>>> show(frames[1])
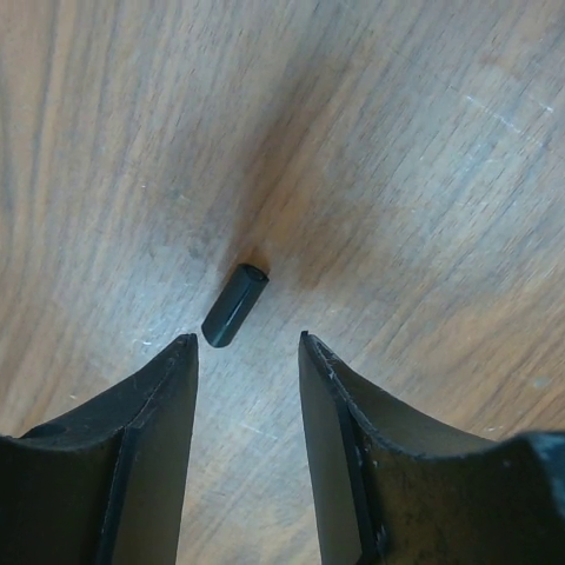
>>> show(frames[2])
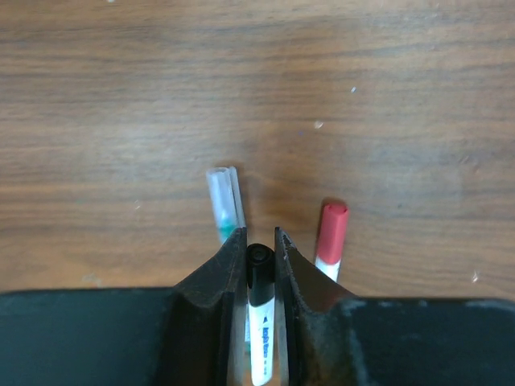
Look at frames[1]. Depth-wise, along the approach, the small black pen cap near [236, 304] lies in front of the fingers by 0.7 in.
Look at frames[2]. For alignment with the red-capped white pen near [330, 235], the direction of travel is right.
